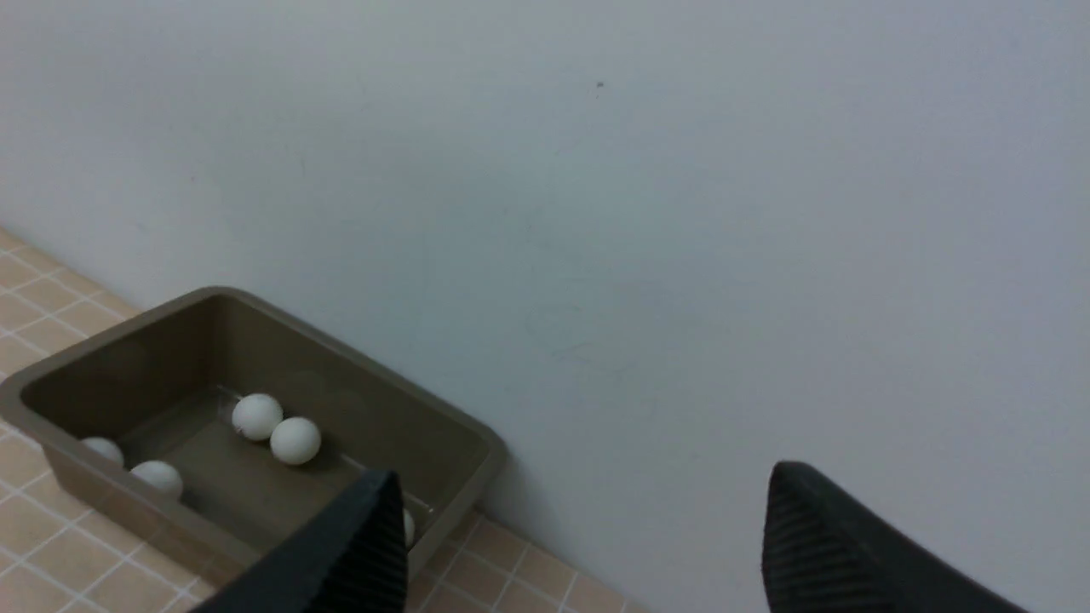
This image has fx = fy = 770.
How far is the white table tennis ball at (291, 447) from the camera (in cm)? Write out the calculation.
Actual size ≈ 4.0 cm
Endpoints: (284, 463), (306, 418)
Size in pixels = √((306 − 284)² + (463 − 418)²) = 50 px
Distance from the camera = focal length × actual size / size in pixels = 770 × 4.0 / 50 = 61.6 cm
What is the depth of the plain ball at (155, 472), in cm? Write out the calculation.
Actual size ≈ 3.4 cm
Endpoints: (140, 463), (182, 488)
Size in pixels = √((182 − 140)² + (488 − 463)²) = 49 px
Distance from the camera = focal length × actual size / size in pixels = 770 × 3.4 / 49 = 53.4 cm
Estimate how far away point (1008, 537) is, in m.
0.54
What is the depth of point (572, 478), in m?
0.66
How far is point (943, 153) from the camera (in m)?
0.46
